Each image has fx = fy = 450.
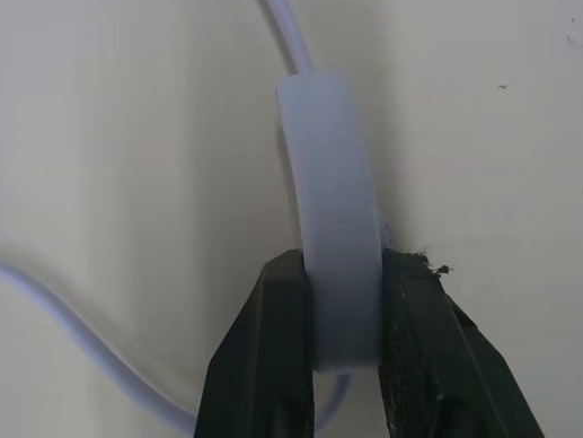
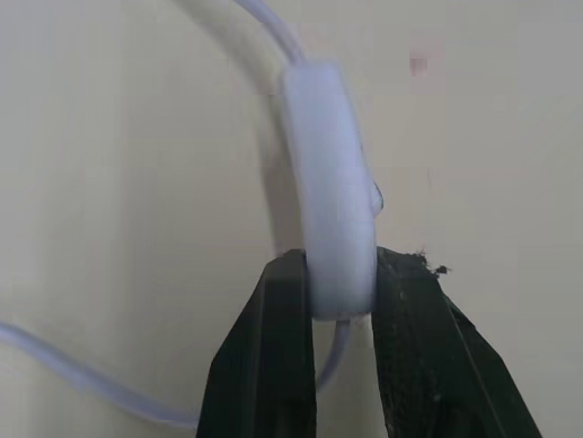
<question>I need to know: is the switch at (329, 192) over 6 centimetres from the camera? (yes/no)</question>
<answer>Yes</answer>
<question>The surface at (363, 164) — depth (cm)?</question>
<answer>8.8 centimetres</answer>
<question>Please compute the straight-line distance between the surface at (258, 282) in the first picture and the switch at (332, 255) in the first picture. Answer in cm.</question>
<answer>1.4 centimetres</answer>
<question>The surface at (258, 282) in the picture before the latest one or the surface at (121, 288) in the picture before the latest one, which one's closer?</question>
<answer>The surface at (258, 282) in the picture before the latest one</answer>
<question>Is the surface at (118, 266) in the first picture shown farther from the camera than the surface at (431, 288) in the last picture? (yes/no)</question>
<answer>Yes</answer>
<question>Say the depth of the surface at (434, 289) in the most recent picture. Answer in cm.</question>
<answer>7.3 centimetres</answer>
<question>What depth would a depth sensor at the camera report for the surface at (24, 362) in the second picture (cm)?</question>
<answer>11.6 centimetres</answer>
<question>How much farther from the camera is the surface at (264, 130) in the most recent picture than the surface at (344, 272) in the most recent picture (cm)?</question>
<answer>5.7 centimetres</answer>
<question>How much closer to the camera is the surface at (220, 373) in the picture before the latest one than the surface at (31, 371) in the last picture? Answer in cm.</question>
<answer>4.8 centimetres</answer>
